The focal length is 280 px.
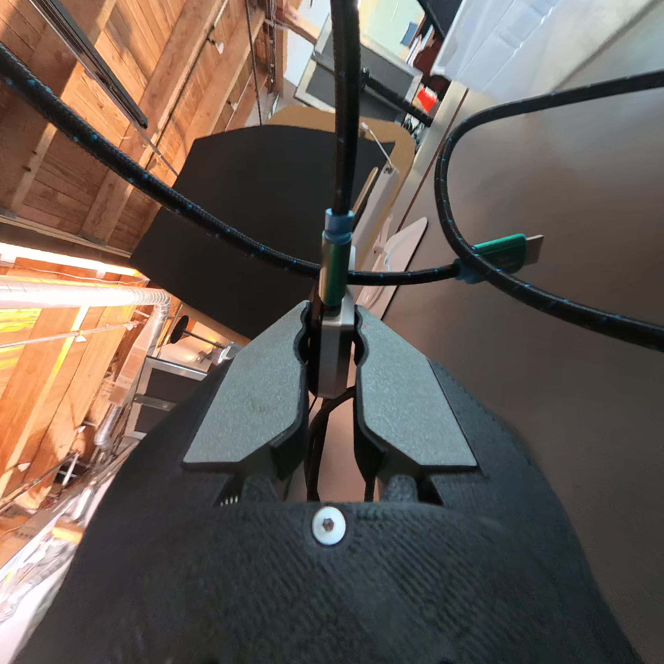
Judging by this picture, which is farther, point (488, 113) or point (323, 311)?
point (488, 113)

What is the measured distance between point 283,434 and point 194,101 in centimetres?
608.7

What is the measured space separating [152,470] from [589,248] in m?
0.216

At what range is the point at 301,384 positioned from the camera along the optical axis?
84 mm

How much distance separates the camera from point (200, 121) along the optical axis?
4.634m

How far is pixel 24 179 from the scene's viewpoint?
2306 mm

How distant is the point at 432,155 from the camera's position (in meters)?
0.536

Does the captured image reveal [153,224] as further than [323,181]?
Yes

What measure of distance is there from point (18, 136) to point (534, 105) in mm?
3684

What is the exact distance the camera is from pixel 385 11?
4647 mm

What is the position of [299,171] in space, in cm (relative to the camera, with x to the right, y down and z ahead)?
(-4.4, -21.6, 37.5)

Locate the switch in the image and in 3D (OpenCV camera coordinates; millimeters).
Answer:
(332, 356), at (0, 10, 112)

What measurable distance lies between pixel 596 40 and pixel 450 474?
1.137 ft

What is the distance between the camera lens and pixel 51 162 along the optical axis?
108.24 inches

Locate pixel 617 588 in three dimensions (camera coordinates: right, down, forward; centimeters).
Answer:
(9.2, 8.3, 9.0)

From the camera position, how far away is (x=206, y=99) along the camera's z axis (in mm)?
4599

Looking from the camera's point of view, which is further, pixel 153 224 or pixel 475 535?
pixel 153 224

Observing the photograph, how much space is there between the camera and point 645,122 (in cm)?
15.5
